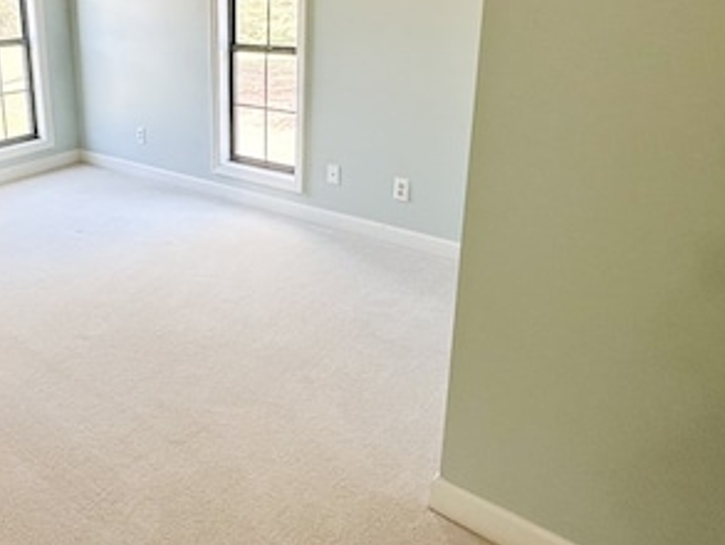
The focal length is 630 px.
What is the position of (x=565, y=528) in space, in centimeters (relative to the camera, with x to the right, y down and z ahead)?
(47, 61, 191)

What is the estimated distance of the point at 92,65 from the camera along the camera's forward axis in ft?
14.7

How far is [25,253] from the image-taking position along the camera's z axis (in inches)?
129

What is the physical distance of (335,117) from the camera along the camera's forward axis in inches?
145

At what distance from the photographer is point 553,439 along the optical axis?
1839 millimetres

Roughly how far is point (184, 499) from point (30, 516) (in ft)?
1.47

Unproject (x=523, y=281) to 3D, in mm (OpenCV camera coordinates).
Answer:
(363, 0, 1705)

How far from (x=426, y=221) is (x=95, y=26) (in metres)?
2.91

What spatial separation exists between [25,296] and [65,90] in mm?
2425

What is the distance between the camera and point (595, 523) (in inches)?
73.6

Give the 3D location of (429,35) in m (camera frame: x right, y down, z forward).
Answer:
(0.33, -1.24, 3.28)

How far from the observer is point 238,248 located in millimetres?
3594

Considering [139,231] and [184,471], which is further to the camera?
[139,231]

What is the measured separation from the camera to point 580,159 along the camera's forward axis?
5.02ft

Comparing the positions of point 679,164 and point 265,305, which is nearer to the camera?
point 679,164

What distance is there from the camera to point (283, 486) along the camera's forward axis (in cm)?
208

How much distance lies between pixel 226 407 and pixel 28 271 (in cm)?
153

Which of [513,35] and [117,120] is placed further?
[117,120]

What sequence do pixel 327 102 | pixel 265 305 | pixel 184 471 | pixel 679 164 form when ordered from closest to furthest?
pixel 679 164
pixel 184 471
pixel 265 305
pixel 327 102

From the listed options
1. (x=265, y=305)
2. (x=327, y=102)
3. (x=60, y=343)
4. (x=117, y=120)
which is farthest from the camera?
(x=117, y=120)

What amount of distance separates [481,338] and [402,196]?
1968 mm

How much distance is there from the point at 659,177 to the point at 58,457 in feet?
6.16

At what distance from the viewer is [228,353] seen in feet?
8.77
